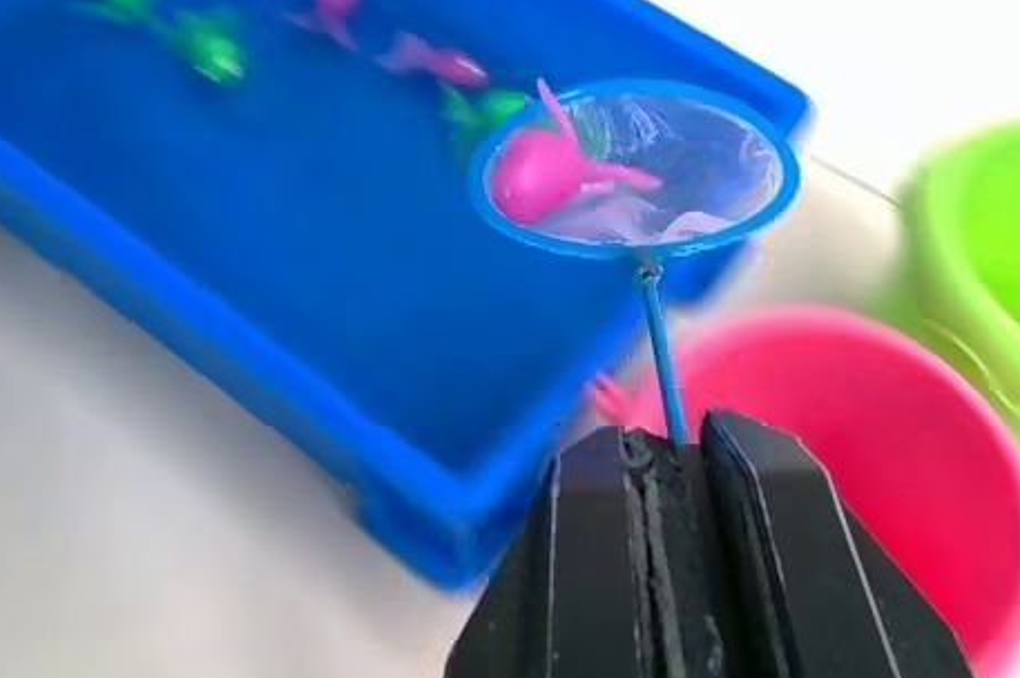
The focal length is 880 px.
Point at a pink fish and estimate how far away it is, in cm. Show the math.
Position in the image: (411, 54)
Opposite edges: (392, 49), (486, 83)
Size in pixels = √((486 − 392)² + (83 − 49)²) = 100 px
True size ≈ 4.1 cm
Depth = focal length × true size ÷ size in pixels = 880 × 4.1 ÷ 100 = 36.1 cm
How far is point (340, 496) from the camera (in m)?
0.27
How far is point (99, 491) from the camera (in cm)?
26.5
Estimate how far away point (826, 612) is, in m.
0.06
